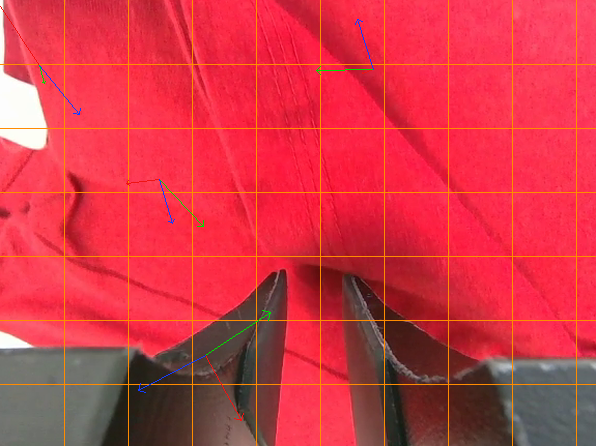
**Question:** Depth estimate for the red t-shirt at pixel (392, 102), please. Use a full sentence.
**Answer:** In camera coordinates, the red t-shirt at pixel (392, 102) has a depth of 131 mm.

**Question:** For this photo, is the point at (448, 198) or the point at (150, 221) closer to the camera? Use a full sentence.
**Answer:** In the depth comparison of the point at (448, 198) and the point at (150, 221), the closer one is the point at (448, 198).

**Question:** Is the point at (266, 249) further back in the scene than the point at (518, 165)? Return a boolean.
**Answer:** True

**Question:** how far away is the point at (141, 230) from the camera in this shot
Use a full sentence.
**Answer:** Relative to the camera, the point at (141, 230) sits at a depth of 179 mm.

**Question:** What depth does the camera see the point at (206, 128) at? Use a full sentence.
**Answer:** The camera sees the point at (206, 128) at a depth of 145 mm.

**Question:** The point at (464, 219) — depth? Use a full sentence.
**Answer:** The point at (464, 219) lies at roughly 134 mm from the camera.

